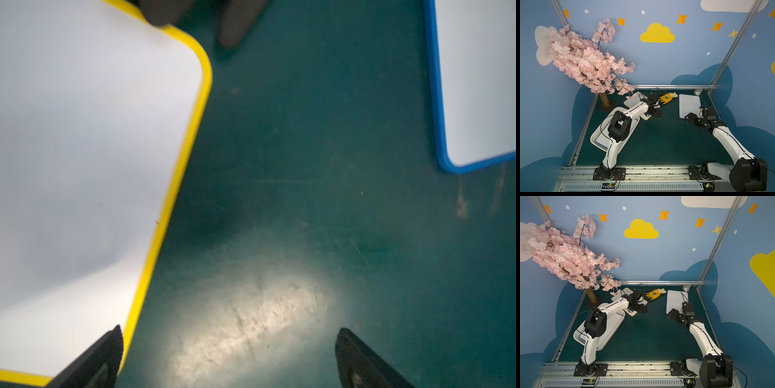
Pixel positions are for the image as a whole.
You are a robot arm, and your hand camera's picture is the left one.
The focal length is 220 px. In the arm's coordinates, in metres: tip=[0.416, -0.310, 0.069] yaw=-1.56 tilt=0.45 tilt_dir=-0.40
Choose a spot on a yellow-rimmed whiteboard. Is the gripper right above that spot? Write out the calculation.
Yellow-rimmed whiteboard: pixel (49, 168)
Going straight down, the gripper lands at: (213, 277)
Offset right in the image ~ -0.095 m
Offset up in the image ~ 0.068 m
Image right, in the arm's axes = (cos(yaw), sin(yaw)) = (cos(-1.56), sin(-1.56)) = (0.011, -1.000)
Image up, in the arm's axes = (-sin(yaw), cos(yaw)) = (1.000, 0.011)
Move = offset right * image right + offset up * image up = -0.095 * (0.011, -1.000) + 0.068 * (1.000, 0.011) = (0.067, 0.096) m
New position = tip + move = (0.416, -0.310) + (0.067, 0.096) = (0.483, -0.214) m
Length of the move = sqrt(0.067**2 + 0.096**2) = 0.117 m
Lined up (within 0.02 m)? 0.117 >= 0.02, so no
